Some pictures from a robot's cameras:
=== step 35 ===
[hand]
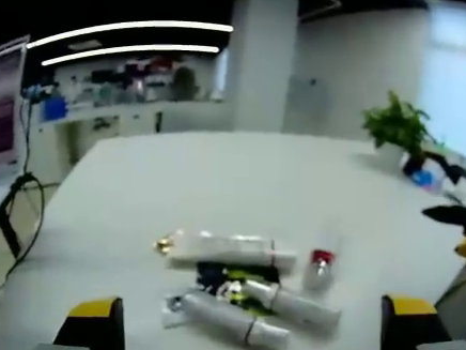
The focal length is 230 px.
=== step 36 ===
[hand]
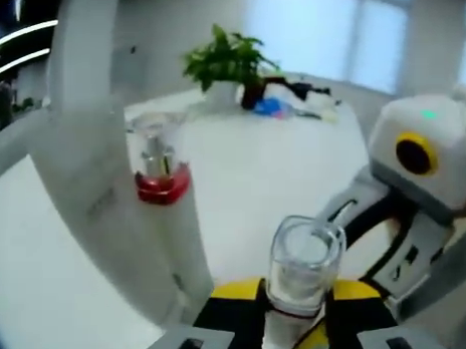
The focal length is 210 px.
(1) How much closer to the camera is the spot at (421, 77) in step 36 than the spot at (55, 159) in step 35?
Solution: 62.4 cm
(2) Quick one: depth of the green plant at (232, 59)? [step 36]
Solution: about 77.9 cm
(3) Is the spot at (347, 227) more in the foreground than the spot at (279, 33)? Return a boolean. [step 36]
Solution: true
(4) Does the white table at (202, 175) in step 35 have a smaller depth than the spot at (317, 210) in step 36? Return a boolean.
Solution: false
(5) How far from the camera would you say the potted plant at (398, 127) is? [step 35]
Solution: about 83.0 cm
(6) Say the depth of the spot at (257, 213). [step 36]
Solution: about 30.4 cm
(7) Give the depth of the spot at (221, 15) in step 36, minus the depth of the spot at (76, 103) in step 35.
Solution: -202.3 cm
